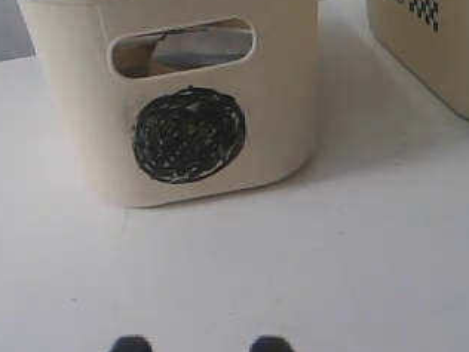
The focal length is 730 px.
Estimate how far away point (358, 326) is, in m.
0.378
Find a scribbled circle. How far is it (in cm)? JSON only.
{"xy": [190, 129], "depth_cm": 45.5}
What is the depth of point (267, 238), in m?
0.449
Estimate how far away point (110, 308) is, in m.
0.417
